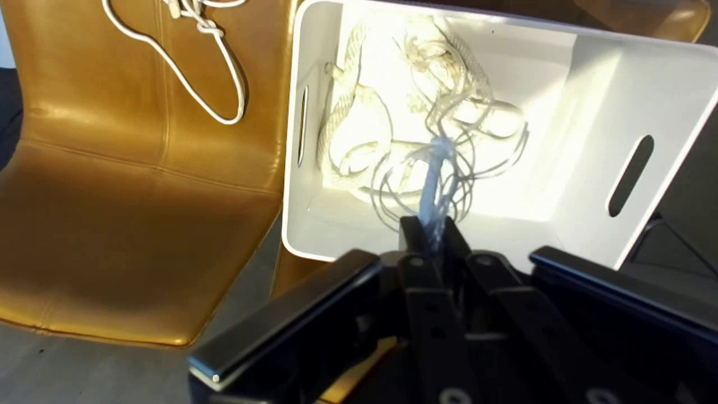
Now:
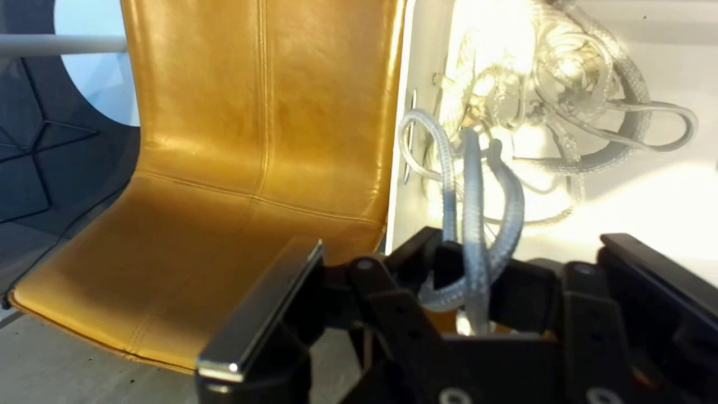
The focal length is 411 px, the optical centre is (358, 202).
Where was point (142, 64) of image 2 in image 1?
[19, 25]
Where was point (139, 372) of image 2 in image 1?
[48, 341]
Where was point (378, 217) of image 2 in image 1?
[278, 189]
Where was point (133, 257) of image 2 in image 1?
[31, 232]
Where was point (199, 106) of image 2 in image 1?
[90, 74]
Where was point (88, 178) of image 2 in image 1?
out of view
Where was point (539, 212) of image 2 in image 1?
[413, 185]
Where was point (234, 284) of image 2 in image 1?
[142, 255]
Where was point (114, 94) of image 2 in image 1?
out of view
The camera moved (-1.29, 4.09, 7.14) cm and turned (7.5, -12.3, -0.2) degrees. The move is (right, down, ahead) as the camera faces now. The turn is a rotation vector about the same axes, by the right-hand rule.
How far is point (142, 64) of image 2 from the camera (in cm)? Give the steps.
Match in image 1: (19, 25)
Lens distortion: small
With the camera's turn undone = (19, 25) rotated by (-7.5, 12.3, 0.2) degrees = (157, 103)
Shift in y = 103 - 64 = 39 px
Pixels from centre = 103 - 202 = -99 px
Depth = (focal length * move down - pixels from centre * move ahead) / shift = (411 * 4.09 - (-99) * 7.14) / 39 = (1680.99 - (-706.86)) / 39 = 2387.85 / 39 = 61.2 cm
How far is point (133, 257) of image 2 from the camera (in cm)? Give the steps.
Match in image 1: (31, 232)
Lens distortion: small
With the camera's turn undone = (31, 232) rotated by (-7.5, 12.3, 0.2) degrees = (152, 279)
Shift in y = 279 - 257 = 22 px
Pixels from centre = 279 - 202 = 77 px
Depth = (focal length * move down - pixels from centre * move ahead) / shift = (411 * 4.09 - 77 * 7.14) / 22 = (1680.99 - 549.78) / 22 = 1131.21 / 22 = 51.4 cm
